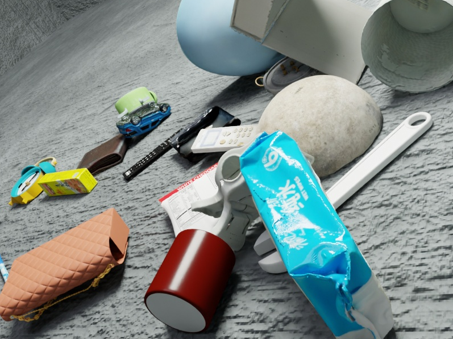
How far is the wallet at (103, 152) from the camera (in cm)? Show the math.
Edges: (77, 168), (127, 139)
True size ≈ 11.7 cm
Apparent size = √((127 - 77)² + (168 - 139)²) = 58 px
Focal length ≈ 520 px
Distance from the camera = focal length × true size / apparent size = 520 × 11.7 / 58 = 104.9 cm
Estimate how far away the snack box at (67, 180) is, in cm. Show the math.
Edges: (40, 186), (96, 179)
True size ≈ 11.1 cm
Apparent size = √((96 - 40)² + (186 - 179)²) = 56 px
Distance from the camera = focal length × true size / apparent size = 520 × 11.1 / 56 = 103.1 cm
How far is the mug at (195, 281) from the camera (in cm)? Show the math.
Edges: (216, 235), (170, 326)
True size ≈ 11.2 cm
Apparent size = √((216 - 170)² + (326 - 235)²) = 102 px
Distance from the camera = focal length × true size / apparent size = 520 × 11.2 / 102 = 57.1 cm
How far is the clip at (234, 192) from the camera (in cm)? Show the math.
Edges: (267, 132), (207, 231)
True size ≈ 13.4 cm
Apparent size = √((267 - 207)² + (231 - 132)²) = 116 px
Distance from the camera = focal length × true size / apparent size = 520 × 13.4 / 116 = 60.1 cm
